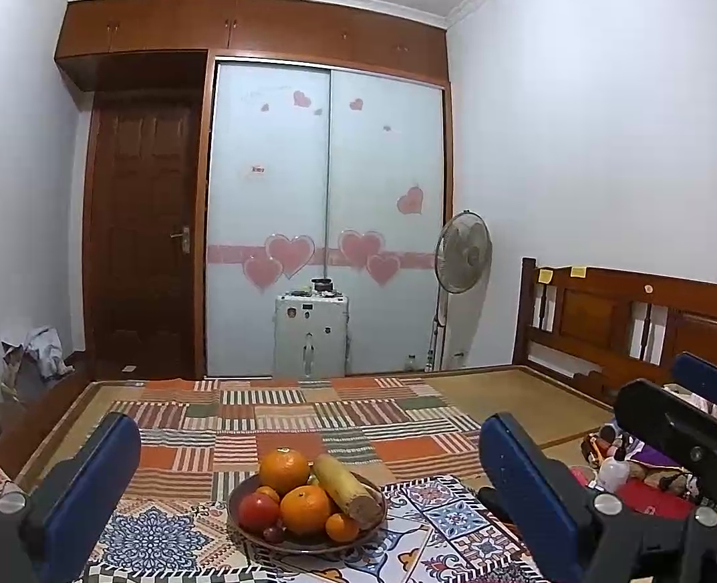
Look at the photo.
<question>Give the pixel coordinates of a patchwork cover.</question>
<answer>310,422</answer>
<question>Estimate depth: the point at 397,358. (Unit: m)</question>
<answer>2.58</answer>
<question>Which of the small dark fruit and the point at 552,417 is at the front, depth-wise?</question>
<answer>small dark fruit</answer>
<question>Who's farther from the camera here, the point at 125,149 or the yellow banana?</question>
<answer>point at 125,149</answer>
<question>the point at 297,85 or the point at 309,497 nearer to camera</question>
<answer>point at 309,497</answer>
<question>Locate a white suitcase with one point.</question>
<answer>310,335</answer>
